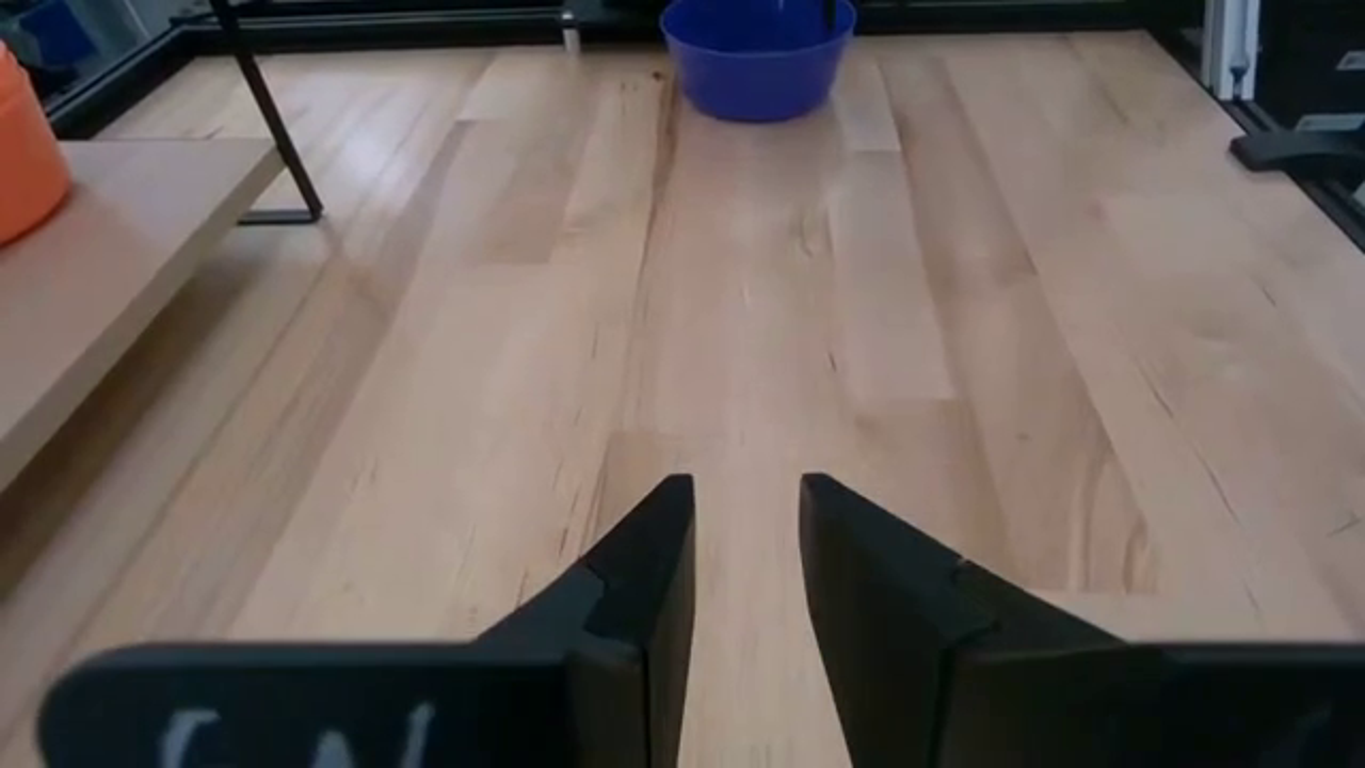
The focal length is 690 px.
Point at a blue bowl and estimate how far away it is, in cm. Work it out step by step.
Position in the image: (747, 86)
Opposite edges: (675, 60), (839, 60)
Apparent size = 839 - 675 = 164 px
True size ≈ 10.0 cm
Distance = focal length * true size / apparent size = 690 * 10.0 / 164 = 42.1 cm
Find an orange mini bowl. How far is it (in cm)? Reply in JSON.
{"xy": [35, 173], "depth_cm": 30.6}
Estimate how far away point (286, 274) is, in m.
0.355
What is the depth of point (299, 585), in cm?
23.4
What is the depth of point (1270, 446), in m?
0.254
